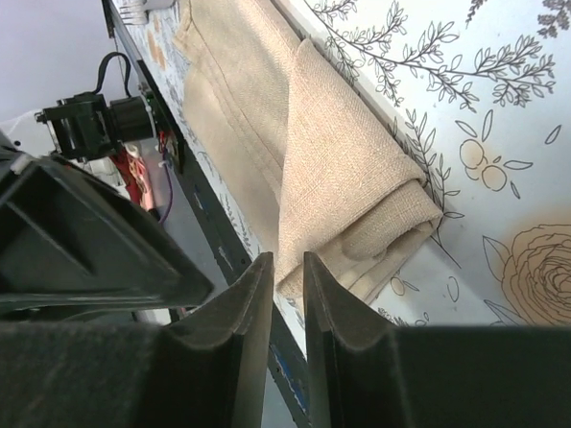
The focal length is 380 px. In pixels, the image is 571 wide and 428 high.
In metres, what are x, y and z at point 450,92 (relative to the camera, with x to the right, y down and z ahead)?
(0.053, -0.039, 0.120)

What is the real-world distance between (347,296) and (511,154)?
0.064m

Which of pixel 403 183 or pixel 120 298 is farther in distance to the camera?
pixel 120 298

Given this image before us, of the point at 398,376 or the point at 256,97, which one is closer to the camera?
the point at 398,376

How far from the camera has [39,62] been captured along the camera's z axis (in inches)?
28.02

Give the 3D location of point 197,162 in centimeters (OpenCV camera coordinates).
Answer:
(-10.5, -6.1, 44.9)

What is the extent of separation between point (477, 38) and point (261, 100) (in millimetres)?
139

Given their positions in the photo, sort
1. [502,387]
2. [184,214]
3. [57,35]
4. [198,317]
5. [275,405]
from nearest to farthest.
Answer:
[502,387] → [198,317] → [275,405] → [184,214] → [57,35]

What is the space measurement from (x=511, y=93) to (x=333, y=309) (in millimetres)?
78

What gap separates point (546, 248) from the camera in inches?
4.23

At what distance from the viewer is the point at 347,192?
144 millimetres

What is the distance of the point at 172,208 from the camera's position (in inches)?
28.91

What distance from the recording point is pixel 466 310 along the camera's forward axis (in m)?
0.142

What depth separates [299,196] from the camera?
6.37 inches

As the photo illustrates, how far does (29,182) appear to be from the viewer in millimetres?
169

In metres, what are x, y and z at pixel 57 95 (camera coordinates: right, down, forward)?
(-0.470, -0.244, 0.774)

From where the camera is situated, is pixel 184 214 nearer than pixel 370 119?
No

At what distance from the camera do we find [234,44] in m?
0.240

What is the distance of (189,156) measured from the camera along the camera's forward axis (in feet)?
1.569

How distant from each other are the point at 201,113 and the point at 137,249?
0.190 m

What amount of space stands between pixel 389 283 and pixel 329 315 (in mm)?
105

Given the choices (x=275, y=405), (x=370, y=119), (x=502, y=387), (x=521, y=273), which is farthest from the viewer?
(x=275, y=405)

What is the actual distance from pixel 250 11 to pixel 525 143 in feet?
0.509
